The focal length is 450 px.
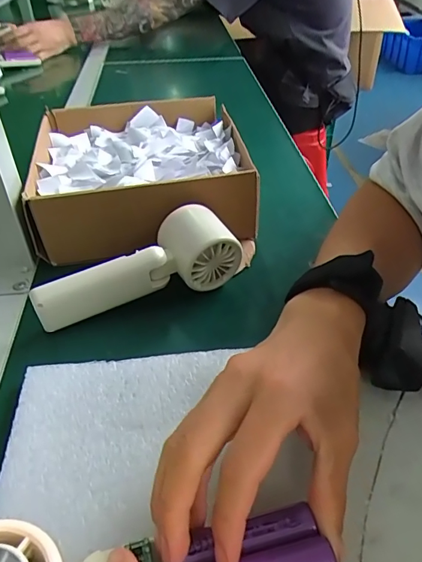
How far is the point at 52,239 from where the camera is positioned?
0.387 metres

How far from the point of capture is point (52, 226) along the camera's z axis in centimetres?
37.7

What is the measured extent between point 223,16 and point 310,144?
451mm

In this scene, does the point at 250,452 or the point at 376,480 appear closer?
the point at 250,452

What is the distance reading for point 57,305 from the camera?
0.333 metres

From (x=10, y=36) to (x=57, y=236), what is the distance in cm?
85.5

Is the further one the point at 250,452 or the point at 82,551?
the point at 82,551

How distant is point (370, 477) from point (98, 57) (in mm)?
1031

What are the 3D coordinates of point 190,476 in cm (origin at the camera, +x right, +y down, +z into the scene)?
(-0.9, 8.5, 19.5)

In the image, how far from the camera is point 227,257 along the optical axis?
14.53 inches

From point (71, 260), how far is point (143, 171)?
0.109 m

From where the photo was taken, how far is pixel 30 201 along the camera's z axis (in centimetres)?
36.9

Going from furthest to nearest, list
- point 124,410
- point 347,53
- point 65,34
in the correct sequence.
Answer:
point 347,53 > point 65,34 > point 124,410

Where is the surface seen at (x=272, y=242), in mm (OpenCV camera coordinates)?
(59, -37, 437)

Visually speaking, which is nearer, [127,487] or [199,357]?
[127,487]

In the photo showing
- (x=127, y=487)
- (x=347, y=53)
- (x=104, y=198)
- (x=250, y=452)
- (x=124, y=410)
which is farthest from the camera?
(x=347, y=53)

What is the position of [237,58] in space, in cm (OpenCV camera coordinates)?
(5.8, -48.3, 98.1)

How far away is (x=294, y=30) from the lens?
1.155 m

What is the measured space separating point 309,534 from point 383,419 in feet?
0.335

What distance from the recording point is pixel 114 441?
272 millimetres

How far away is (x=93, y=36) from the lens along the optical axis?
3.719 feet

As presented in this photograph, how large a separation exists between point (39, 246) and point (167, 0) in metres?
0.917

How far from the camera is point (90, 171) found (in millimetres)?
426
